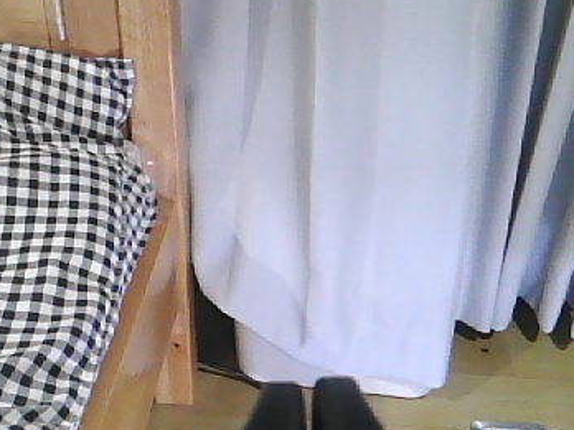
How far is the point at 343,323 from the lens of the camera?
1238mm

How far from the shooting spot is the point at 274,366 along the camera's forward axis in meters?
1.34

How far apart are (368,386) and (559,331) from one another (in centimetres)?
42.0

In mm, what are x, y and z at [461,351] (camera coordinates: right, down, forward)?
(319, 251, 1483)

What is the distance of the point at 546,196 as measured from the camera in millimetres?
1345

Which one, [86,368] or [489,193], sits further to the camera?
[489,193]

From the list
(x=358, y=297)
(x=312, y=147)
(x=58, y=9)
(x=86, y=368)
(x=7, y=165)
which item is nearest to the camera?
(x=86, y=368)

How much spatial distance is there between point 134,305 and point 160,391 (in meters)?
0.44

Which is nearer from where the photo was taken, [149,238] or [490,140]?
[149,238]

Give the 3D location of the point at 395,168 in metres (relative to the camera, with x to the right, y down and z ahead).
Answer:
(0.152, -0.065, 1.144)

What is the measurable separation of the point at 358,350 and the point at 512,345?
377 mm

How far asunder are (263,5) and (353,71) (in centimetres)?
14.9

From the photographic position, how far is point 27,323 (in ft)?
2.37

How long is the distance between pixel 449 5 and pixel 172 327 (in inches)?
23.16

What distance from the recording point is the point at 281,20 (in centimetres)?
107.3

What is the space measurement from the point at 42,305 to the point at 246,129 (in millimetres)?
480

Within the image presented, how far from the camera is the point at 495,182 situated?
50.65 inches

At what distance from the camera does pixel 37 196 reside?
850mm

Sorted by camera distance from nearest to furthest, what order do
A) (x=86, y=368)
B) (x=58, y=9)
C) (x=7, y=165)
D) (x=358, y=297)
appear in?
(x=86, y=368) < (x=7, y=165) < (x=58, y=9) < (x=358, y=297)

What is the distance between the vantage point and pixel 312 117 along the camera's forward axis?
42.45 inches

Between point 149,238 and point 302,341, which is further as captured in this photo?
point 302,341

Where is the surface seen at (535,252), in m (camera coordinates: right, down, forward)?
(0.432, 0.066, 1.412)

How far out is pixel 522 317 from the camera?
5.113 feet
